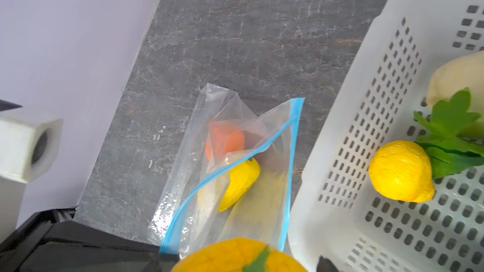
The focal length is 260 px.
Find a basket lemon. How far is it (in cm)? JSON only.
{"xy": [401, 172], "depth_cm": 22.3}
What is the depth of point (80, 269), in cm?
14.0
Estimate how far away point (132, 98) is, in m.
0.541
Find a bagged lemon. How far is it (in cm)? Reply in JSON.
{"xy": [240, 181], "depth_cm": 30.4}
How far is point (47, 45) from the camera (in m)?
0.488
